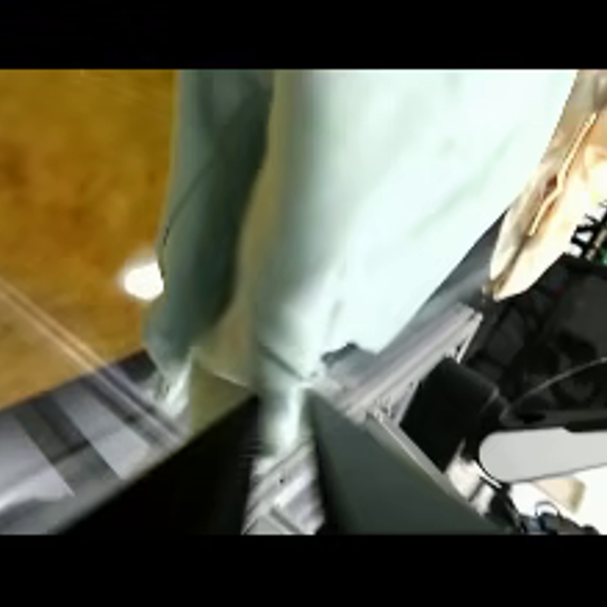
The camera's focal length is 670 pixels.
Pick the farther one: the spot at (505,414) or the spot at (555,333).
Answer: The spot at (555,333)
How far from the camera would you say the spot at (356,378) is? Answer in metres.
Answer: About 0.615 m
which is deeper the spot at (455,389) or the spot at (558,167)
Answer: The spot at (558,167)
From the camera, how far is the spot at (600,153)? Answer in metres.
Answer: About 0.839 m
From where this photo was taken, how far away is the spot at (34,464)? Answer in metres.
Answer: About 0.279 m
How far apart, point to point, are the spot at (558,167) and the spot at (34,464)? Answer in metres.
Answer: About 0.769 m
